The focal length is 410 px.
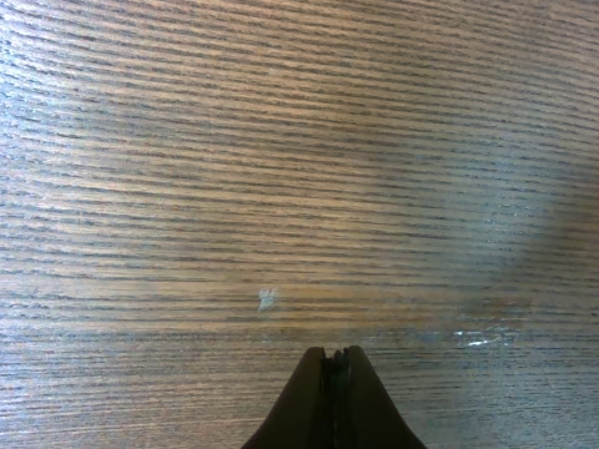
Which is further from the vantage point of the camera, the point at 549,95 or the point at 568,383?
the point at 568,383

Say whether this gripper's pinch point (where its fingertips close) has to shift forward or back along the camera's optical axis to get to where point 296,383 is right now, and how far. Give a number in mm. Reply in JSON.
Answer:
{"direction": "back", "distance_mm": 21}

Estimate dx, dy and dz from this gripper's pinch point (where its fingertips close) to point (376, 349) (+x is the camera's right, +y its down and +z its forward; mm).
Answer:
(16, 6, 32)

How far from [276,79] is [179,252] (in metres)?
0.052

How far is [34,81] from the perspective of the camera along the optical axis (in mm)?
96

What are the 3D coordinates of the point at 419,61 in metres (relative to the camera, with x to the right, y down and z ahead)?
(0.032, -0.043, 0.105)

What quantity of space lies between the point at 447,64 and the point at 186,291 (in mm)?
94

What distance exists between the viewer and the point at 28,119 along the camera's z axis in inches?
3.86

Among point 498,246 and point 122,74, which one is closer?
point 122,74

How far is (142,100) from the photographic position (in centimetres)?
10.0

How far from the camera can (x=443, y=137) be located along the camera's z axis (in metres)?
0.112

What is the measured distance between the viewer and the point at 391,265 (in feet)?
0.393

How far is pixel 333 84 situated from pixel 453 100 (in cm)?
3.4

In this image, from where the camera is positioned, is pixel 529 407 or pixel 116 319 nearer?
pixel 116 319

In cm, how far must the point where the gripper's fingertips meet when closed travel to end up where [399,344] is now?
4.1

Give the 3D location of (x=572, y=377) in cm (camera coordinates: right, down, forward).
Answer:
(10.2, 5.7, 14.2)

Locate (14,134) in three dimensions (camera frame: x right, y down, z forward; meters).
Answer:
(-0.065, -0.021, 0.099)

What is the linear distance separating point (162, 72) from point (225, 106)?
0.016 metres

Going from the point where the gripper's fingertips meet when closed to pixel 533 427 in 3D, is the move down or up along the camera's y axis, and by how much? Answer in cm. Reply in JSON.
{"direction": "down", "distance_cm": 4.4}

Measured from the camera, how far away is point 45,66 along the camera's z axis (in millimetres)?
96

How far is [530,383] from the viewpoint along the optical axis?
0.140 meters

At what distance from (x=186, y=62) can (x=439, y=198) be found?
77 millimetres

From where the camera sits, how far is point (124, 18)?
0.095m

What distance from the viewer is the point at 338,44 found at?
0.102 m

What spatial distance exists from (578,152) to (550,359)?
74 millimetres
